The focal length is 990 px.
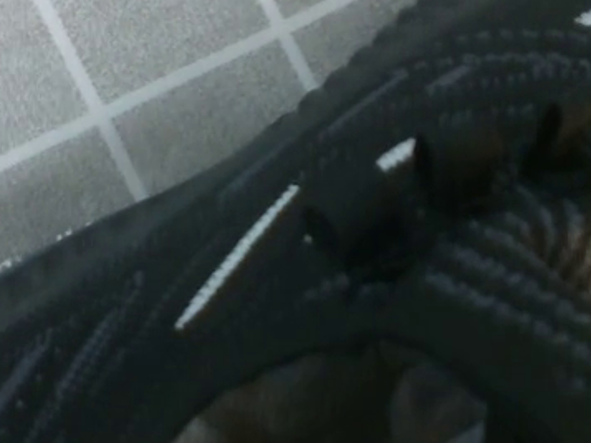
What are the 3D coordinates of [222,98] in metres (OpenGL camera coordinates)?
(-0.014, 0.024, -0.189)

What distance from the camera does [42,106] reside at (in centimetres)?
18.3

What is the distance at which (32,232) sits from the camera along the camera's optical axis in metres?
0.183

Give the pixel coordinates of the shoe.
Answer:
(182, 334)

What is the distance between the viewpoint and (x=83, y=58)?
18.4 centimetres

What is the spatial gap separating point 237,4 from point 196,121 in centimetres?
2.3

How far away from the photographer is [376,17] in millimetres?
195

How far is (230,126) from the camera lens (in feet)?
0.623

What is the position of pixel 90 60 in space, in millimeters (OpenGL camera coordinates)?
(-38, 30, -184)

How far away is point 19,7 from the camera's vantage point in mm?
182

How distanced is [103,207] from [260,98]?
37mm

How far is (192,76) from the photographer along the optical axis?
188 millimetres

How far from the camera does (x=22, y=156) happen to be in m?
0.182
